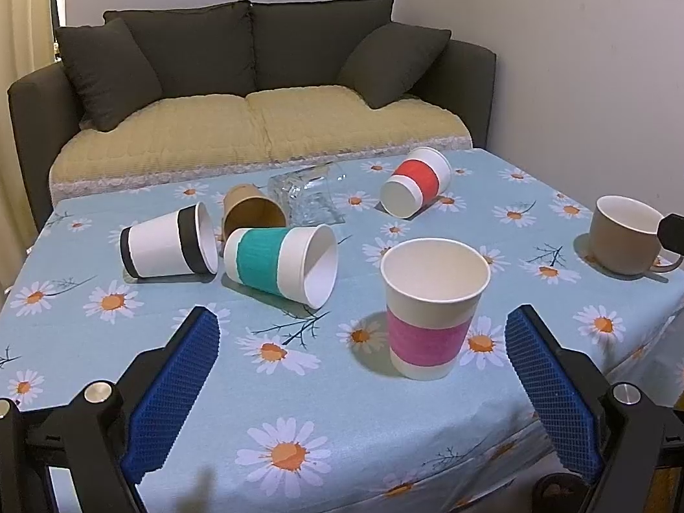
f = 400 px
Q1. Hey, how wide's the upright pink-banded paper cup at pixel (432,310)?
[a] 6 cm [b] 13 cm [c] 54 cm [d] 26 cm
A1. a

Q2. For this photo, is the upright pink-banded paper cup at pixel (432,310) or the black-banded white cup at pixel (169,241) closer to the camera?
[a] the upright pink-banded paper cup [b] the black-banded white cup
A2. a

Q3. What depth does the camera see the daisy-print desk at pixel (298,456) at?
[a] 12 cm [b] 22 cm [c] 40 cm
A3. b

